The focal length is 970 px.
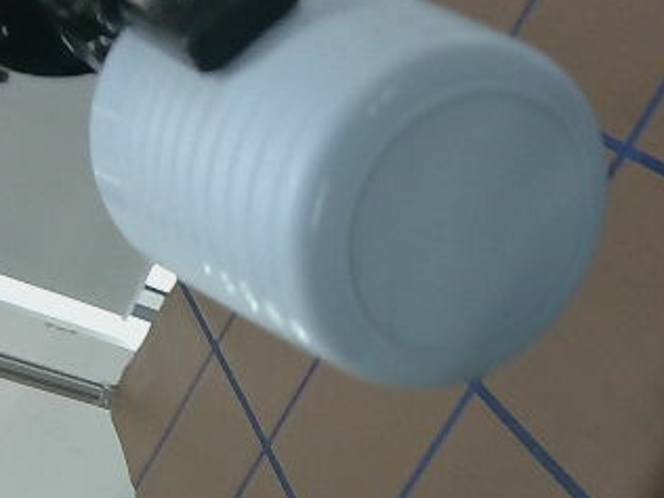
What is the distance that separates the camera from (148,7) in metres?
0.197

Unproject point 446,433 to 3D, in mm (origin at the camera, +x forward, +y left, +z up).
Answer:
(873, -102, -166)

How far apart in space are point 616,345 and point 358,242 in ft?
1.973

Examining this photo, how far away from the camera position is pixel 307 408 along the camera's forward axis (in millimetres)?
1082

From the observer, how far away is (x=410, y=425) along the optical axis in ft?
3.018

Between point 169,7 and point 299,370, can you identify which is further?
point 299,370

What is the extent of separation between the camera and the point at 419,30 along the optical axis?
19.0 cm

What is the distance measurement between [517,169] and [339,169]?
0.141 feet

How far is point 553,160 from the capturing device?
0.206 meters

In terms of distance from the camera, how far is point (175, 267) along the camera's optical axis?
22.5cm

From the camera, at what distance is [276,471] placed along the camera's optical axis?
108.8cm

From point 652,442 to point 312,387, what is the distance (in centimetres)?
47.2

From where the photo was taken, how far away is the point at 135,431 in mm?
1468

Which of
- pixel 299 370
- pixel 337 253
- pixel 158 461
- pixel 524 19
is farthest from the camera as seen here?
pixel 158 461

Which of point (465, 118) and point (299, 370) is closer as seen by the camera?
point (465, 118)

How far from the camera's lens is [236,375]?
125.8cm

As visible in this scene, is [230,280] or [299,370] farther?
[299,370]

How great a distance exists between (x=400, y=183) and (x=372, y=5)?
1.57 inches

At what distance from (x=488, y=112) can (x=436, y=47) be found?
18 mm

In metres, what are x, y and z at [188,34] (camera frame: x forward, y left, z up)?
(0.193, 0.029, 0.043)

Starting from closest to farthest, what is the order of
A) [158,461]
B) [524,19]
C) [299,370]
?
1. [524,19]
2. [299,370]
3. [158,461]

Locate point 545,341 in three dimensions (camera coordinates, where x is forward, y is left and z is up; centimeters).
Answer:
(81.0, -17.7, -7.7)

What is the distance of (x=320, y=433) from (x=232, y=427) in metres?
0.206
